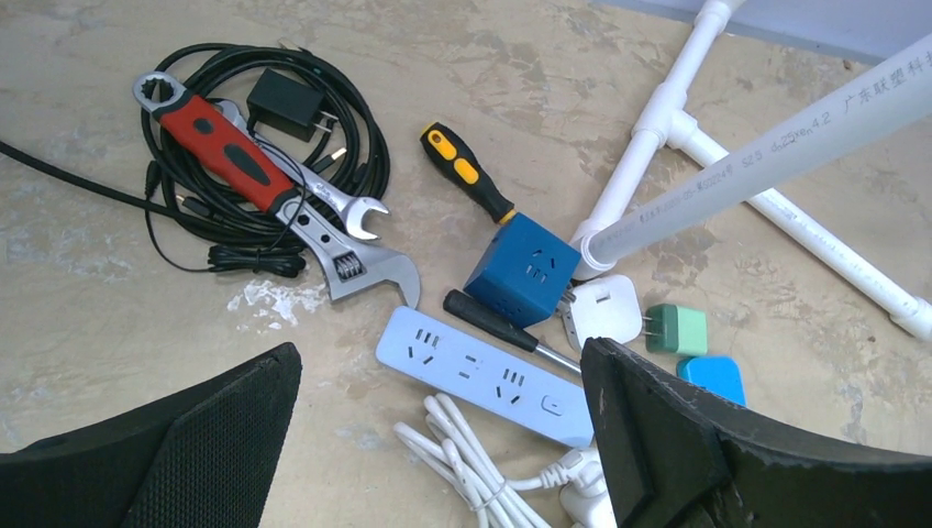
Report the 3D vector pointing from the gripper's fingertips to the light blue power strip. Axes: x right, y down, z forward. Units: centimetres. (-2.6, 3.3, 18.5)
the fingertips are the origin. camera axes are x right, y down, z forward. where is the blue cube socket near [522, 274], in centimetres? (4.3, -2.0, 18.6)
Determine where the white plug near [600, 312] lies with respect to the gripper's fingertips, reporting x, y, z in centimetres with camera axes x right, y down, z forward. (11.1, 1.2, 23.5)
